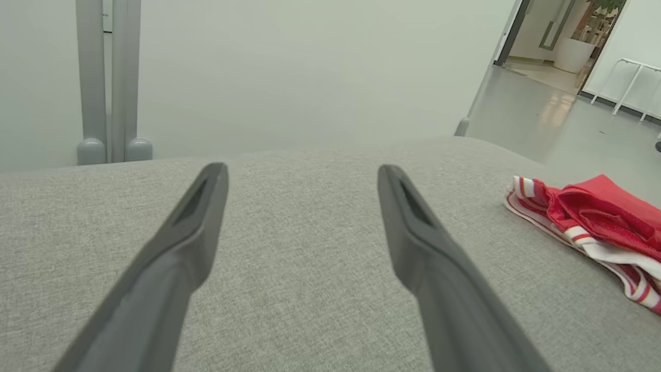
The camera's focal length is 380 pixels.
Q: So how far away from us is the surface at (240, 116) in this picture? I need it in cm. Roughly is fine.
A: 69 centimeters.
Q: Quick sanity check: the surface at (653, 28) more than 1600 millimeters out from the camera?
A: Yes.
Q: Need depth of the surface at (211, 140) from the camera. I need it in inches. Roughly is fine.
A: 27 inches.
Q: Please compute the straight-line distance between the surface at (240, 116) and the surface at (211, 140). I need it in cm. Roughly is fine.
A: 7 centimeters.
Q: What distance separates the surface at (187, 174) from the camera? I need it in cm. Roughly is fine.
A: 32 centimeters.
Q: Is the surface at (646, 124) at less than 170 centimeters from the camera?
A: No.
